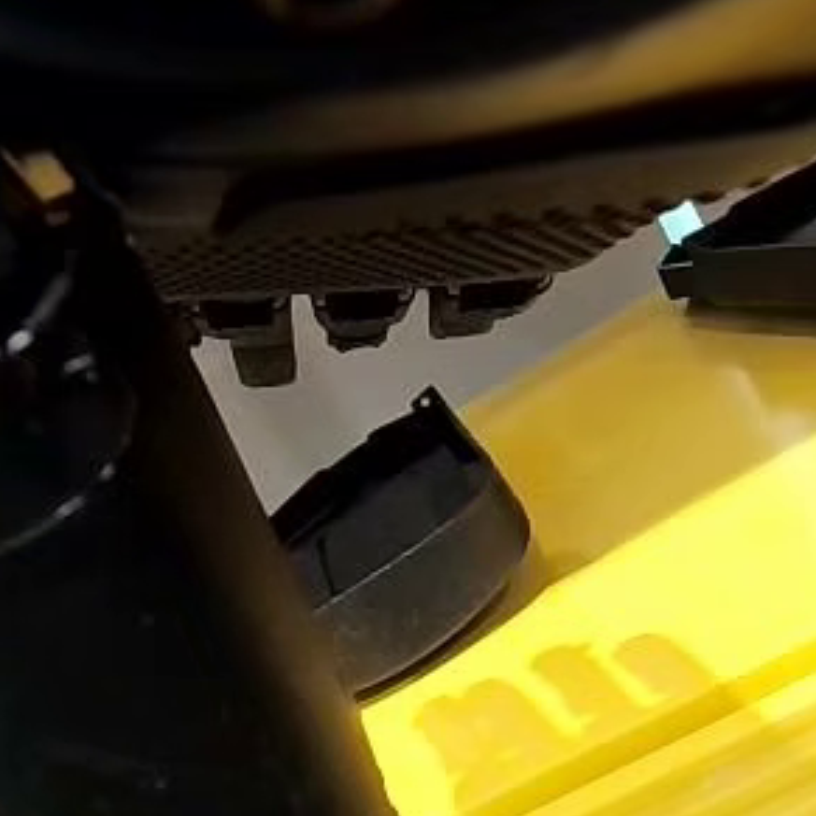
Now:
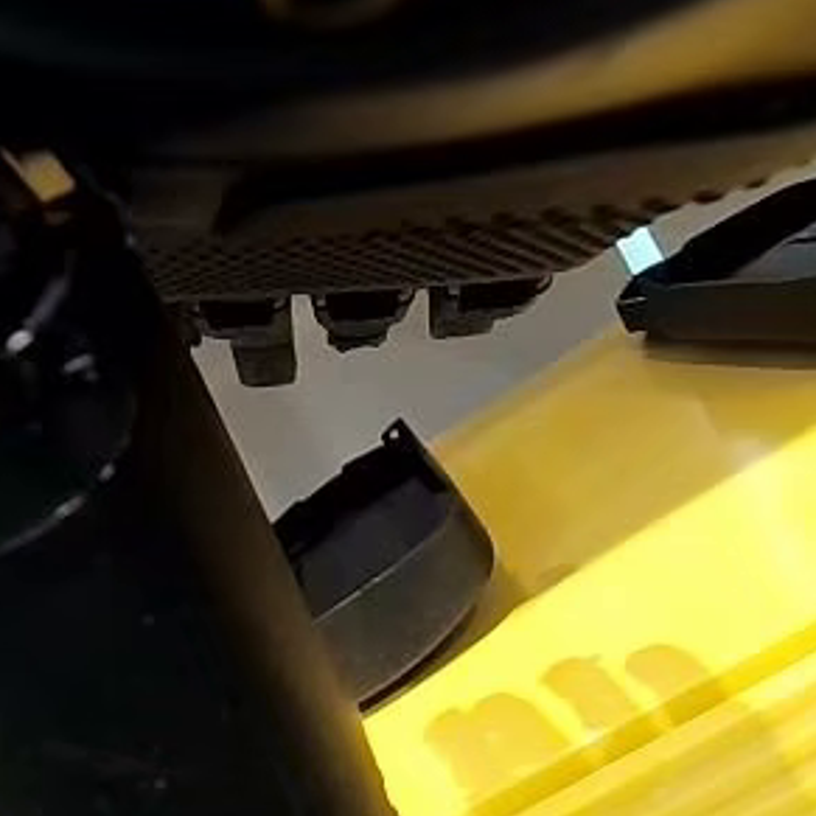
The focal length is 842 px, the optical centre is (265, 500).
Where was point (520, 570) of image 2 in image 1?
[556, 545]
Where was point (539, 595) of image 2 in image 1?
[576, 572]
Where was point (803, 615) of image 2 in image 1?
out of view
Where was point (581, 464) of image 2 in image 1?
[619, 435]
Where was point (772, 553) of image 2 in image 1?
out of view
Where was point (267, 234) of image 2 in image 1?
on the gripper
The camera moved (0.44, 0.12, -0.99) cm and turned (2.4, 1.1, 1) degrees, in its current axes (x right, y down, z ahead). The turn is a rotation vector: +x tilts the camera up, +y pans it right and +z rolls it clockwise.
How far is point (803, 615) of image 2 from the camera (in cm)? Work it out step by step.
Same point in image 1: out of view, so can't triangulate
Depth ≈ 22.1 cm
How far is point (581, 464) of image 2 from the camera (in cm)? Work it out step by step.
Same point in image 1: (619, 435)
Lens distortion: small
Corrected for the turn = (619, 435) rotated by (-2.4, -1.1, -1) degrees = (598, 465)
Parallax in x = 598 − 581 = 17 px
Pixels from centre = 598 − 265 = 333 px
Depth = (focal length × move right − pixels from centre × move ahead) / parallax = (842 × 0.44 − 333 × (-0.99)) / 17 = (370.48 − (-329.67)) / 17 = 700.15 / 17 = 41.2 cm
